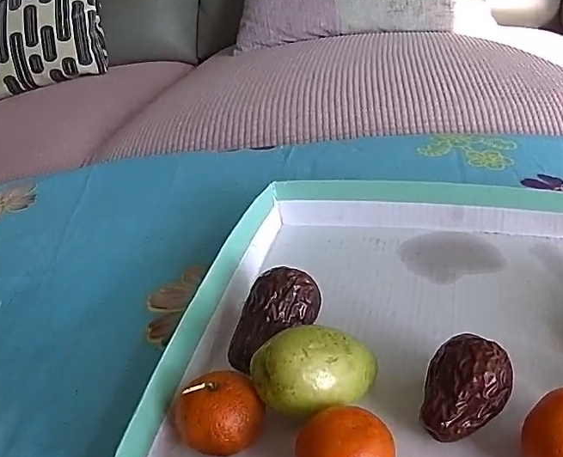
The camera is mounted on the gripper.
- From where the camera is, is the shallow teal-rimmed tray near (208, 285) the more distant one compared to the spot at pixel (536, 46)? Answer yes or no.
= no
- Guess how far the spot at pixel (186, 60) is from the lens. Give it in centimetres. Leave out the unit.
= 105.0
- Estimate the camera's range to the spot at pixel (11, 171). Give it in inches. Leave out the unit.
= 24.1
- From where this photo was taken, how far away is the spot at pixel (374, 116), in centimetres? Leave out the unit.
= 51.7
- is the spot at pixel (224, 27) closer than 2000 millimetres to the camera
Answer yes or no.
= yes
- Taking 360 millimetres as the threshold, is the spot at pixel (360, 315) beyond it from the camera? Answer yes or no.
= no
